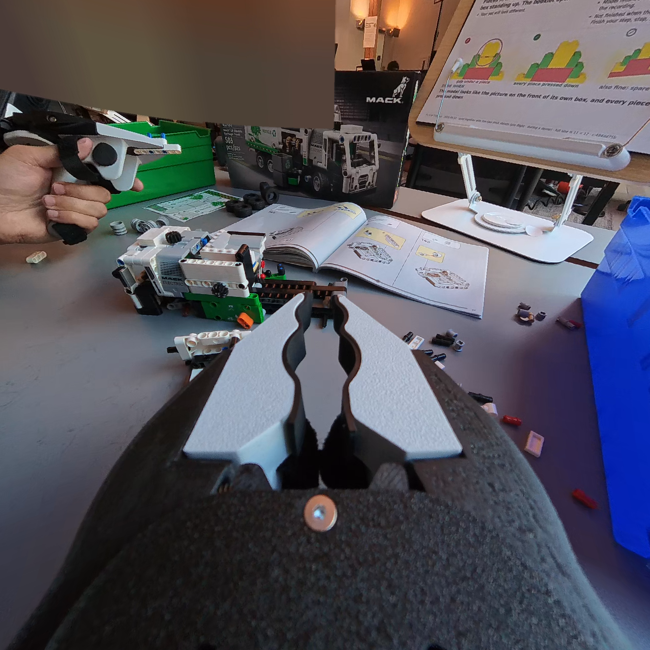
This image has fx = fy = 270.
- distance from pixel (343, 334) to pixel (498, 124) (centimetres): 40.4
- camera depth of pixel (498, 124) (centimetres): 33.9
- straight-line distance pixel (36, 214) to pixel (58, 258) (centimetres): 6.1
- depth difference (pixel (58, 258) farther than pixel (343, 334)) (centimetres): 25.4
- point-to-point distance pixel (222, 366)–pixel (387, 292) (centimetres): 25.2
